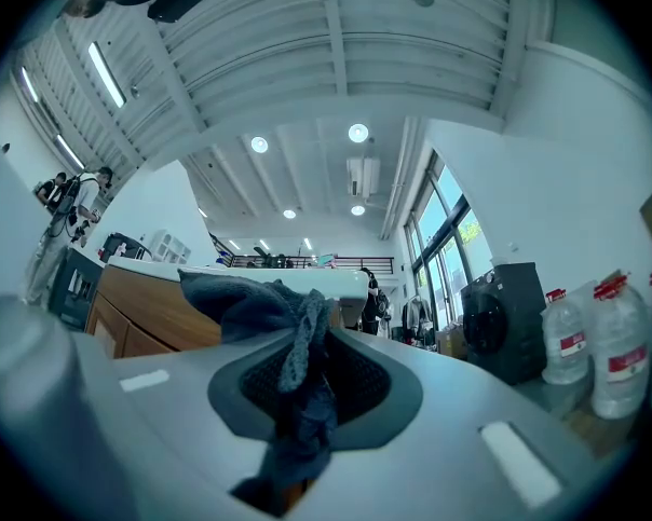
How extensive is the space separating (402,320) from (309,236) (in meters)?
5.220

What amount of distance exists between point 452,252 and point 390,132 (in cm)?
368.1

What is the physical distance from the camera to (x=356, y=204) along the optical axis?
6.630 m

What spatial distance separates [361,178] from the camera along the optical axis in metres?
5.053

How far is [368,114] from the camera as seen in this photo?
1.312m

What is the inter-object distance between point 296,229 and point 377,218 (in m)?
3.886

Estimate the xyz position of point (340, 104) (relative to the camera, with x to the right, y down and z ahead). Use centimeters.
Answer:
(16.2, -159.9, 124.9)

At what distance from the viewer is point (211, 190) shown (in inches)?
248.37

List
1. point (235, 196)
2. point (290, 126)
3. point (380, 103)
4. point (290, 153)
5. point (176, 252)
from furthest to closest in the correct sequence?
1. point (235, 196)
2. point (290, 153)
3. point (290, 126)
4. point (176, 252)
5. point (380, 103)

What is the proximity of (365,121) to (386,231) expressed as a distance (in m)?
4.318

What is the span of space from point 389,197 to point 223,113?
586.8 centimetres

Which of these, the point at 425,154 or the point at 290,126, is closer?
the point at 425,154

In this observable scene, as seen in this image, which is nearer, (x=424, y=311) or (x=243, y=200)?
(x=424, y=311)

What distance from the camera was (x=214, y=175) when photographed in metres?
5.694

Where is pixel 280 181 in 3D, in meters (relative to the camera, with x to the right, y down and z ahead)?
(-2.016, -3.456, 6.519)

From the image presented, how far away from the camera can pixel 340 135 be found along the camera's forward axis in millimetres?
4213

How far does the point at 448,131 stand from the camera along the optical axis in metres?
2.131

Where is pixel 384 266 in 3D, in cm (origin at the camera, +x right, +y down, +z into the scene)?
(243.1, 28.3, 654.1)

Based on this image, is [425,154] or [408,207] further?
[408,207]

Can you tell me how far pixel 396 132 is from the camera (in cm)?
363.8

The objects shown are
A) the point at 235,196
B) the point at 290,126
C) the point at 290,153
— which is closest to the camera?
the point at 290,126

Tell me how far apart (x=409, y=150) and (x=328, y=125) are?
2462mm

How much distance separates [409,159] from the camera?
380.8 cm
